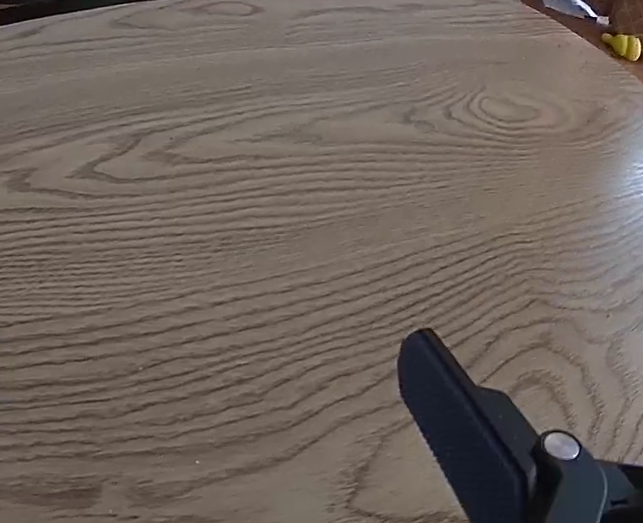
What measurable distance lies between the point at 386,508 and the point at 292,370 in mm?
61

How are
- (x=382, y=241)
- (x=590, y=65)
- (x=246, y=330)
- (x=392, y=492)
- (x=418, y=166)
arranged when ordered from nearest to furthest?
(x=392, y=492)
(x=246, y=330)
(x=382, y=241)
(x=418, y=166)
(x=590, y=65)

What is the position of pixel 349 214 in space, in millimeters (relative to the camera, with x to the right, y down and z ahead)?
(13, -22, 242)

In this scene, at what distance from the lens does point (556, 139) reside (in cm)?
30.8

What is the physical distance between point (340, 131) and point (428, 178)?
5.6 cm

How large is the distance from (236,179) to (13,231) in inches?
4.32

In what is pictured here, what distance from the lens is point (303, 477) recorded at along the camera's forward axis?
6.37 inches

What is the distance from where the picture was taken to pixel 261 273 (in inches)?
8.39

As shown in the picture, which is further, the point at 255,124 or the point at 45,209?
the point at 255,124

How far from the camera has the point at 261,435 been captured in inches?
6.66

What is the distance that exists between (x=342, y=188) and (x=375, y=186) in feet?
0.058

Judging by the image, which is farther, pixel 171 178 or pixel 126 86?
pixel 126 86

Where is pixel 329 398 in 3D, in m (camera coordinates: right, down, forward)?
(0.004, 0.049, 0.182)

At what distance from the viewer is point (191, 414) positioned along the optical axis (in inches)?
6.69

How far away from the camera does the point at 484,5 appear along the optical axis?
445 mm

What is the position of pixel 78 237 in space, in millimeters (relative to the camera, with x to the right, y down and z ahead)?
(-106, -9, 210)

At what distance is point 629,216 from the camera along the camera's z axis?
0.887 feet

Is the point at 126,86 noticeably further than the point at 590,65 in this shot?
No

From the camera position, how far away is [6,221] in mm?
209

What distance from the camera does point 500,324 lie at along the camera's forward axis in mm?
212

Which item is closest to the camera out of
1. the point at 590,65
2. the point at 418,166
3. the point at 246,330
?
the point at 246,330

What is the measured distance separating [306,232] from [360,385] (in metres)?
0.076

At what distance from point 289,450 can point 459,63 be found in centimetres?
29.8
